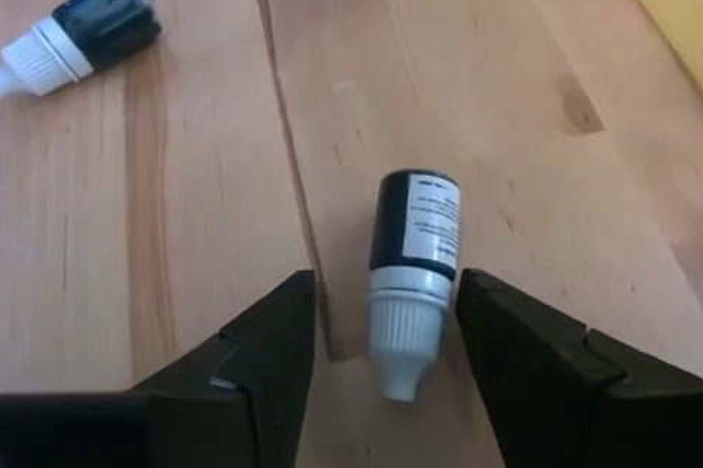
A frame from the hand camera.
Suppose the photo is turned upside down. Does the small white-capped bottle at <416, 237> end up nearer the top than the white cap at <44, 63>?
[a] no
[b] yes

b

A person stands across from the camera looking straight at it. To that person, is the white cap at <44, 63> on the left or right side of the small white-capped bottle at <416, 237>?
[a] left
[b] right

b

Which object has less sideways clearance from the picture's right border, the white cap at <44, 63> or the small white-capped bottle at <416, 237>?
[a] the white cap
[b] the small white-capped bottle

b

